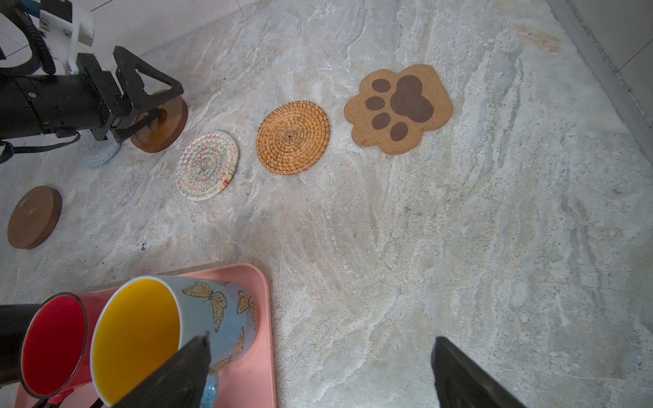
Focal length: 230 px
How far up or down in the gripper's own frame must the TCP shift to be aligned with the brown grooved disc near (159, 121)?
up 2.1in
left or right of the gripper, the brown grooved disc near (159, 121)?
left
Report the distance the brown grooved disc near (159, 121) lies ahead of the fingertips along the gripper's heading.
14.2in
